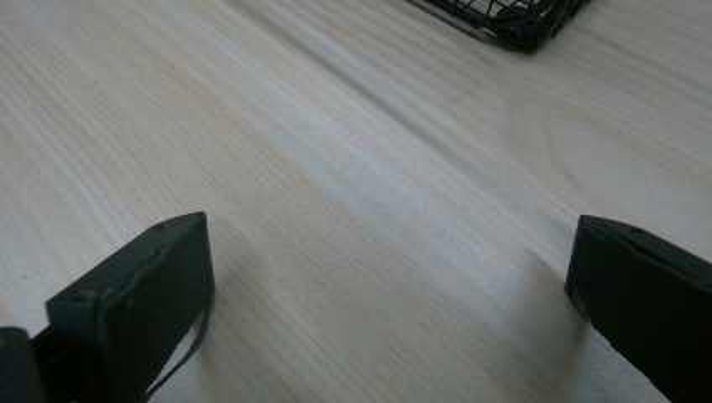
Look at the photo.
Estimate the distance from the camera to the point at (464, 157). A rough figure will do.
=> The depth is 0.12 m.
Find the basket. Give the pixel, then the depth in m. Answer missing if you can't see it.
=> (511, 22), 0.13 m
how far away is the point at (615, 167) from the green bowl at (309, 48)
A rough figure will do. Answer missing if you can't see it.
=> missing
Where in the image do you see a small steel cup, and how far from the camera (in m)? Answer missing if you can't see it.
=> missing
